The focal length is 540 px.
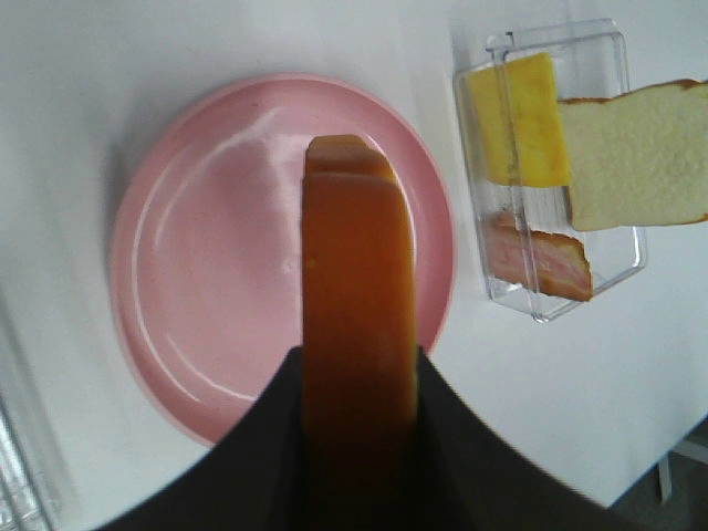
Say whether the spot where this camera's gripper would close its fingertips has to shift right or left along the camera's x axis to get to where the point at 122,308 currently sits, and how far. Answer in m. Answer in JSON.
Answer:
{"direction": "left", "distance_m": 0.107}

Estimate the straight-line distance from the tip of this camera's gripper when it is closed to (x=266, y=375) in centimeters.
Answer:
20.7

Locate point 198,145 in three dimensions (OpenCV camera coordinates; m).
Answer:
(-0.079, -0.049, 0.282)

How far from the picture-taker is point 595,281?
1.421ft

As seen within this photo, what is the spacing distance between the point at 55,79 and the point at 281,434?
24.2cm

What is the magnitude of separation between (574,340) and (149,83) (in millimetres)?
396

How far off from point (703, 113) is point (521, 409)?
0.838 feet

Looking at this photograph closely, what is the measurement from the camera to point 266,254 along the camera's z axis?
0.312 m

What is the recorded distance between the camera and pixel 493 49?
348 millimetres

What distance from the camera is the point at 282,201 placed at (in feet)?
1.035

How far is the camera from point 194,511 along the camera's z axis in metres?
0.062

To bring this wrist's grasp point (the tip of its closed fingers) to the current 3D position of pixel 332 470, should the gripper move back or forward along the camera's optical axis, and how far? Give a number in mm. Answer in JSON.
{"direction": "back", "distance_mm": 38}

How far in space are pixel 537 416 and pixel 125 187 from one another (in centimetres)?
37.0

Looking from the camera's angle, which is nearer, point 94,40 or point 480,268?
point 94,40

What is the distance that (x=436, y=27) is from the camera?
0.376 meters

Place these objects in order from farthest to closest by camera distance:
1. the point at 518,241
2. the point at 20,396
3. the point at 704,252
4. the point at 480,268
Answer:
the point at 704,252, the point at 480,268, the point at 518,241, the point at 20,396

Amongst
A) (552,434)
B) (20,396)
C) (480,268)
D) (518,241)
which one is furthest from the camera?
(552,434)

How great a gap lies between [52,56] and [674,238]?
560 millimetres

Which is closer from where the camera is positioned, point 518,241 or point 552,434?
point 518,241

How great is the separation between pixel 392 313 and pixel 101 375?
0.235 meters

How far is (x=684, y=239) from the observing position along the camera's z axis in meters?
0.568

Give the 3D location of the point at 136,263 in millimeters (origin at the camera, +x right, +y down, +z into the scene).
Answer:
(-105, 11, 268)

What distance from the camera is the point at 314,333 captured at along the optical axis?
0.274 ft

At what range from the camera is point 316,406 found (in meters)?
0.083

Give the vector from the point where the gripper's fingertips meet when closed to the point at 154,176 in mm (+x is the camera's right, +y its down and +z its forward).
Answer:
(-97, -63, 147)

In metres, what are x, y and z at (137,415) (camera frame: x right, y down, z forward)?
(-0.111, 0.090, 0.284)

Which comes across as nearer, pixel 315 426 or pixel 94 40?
pixel 315 426
